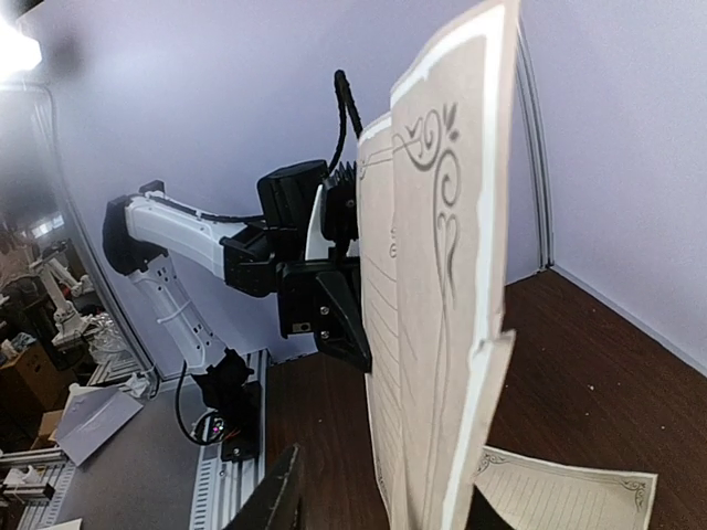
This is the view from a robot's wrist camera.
Compute the depth of pixel (x=600, y=342) in camera coordinates. Tell me briefly. Its depth is about 57 cm.
distance from camera to pixel (x=591, y=382)? Tell me briefly. Roughly 50 cm.
If you measured straight from pixel (x=556, y=177) to pixel (x=646, y=343) with a ruler, what would you get? Tell me briefly. About 41 cm, straight-line.
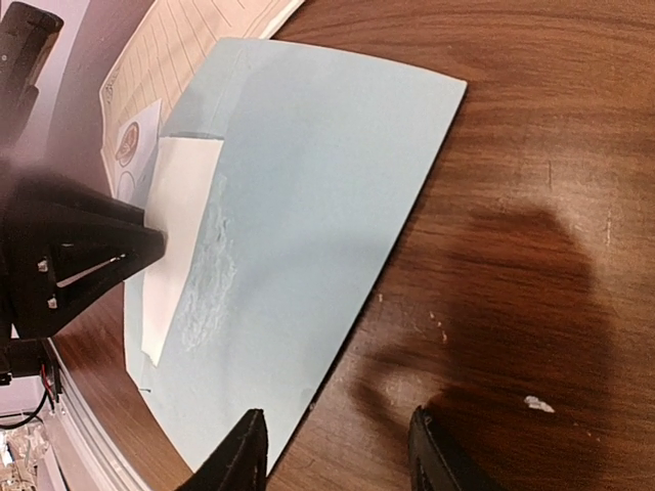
Compute the depth of pixel (x=157, y=436) in camera coordinates. Tell me briefly. Its depth is about 18 cm.
distance from camera to pixel (x=548, y=178)? Tell me briefly. Roughly 8 cm.
If you measured straight from pixel (x=157, y=436) to pixel (x=466, y=254) with a ruler, what would you get? Tell me briefly. About 22 cm, straight-line.
